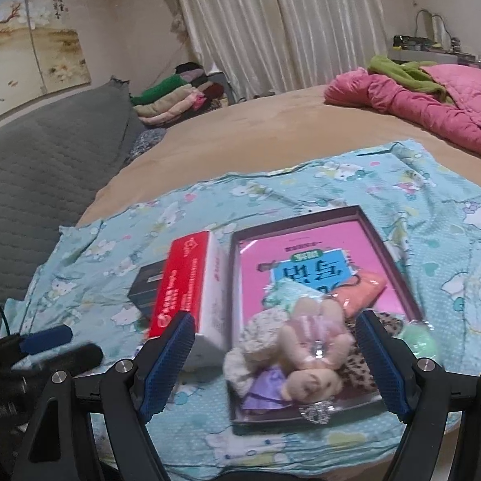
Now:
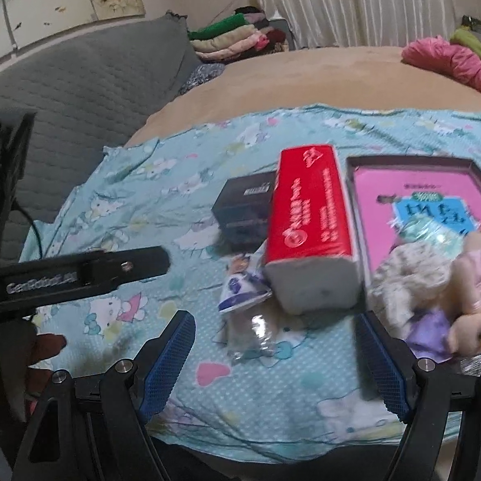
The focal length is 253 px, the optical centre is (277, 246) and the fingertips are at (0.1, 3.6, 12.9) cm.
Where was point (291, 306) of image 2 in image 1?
[183, 366]
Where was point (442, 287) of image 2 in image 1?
[272, 350]
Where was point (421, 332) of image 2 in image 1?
[257, 385]
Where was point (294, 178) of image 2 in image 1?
[173, 269]
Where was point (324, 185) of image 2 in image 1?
[190, 274]
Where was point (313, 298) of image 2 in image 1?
[193, 360]
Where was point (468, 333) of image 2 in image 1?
[294, 387]
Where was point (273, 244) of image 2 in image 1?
[153, 325]
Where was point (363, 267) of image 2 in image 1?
[231, 332]
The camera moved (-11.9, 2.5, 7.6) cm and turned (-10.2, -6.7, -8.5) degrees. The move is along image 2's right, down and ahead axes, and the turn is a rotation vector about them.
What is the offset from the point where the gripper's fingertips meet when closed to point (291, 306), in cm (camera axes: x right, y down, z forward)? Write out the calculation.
Match in image 1: (183, 366)
Lens distortion: too large to triangulate
Depth ≈ 24.5 cm
Right of the camera ≈ 1.4 cm
Down from the camera ≈ 6.0 cm
From the fingertips = (right, down, depth) - fingertips = (1.4, 6.0, 24.5) - (0.1, 3.6, 12.9) = (1.3, 2.4, 11.6) cm
Between the fingers? no
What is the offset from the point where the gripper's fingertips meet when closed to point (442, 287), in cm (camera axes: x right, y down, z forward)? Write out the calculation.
Match in image 1: (272, 350)
Lens distortion: too large to triangulate
Depth ≈ 15.7 cm
Right of the camera ≈ 12.2 cm
Down from the camera ≈ 3.1 cm
From the fingertips = (right, down, depth) - fingertips = (12.2, 3.1, 15.7) - (0.1, 3.6, 12.9) = (12.1, -0.5, 2.8) cm
Between the fingers? no
